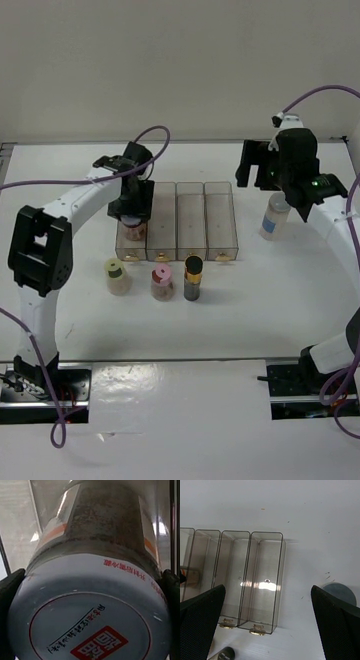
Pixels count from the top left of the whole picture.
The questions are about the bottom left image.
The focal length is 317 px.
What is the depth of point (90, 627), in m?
0.109
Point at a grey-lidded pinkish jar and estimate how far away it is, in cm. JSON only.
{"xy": [90, 624], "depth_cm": 10.8}
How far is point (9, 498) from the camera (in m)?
0.195
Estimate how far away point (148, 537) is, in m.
0.143
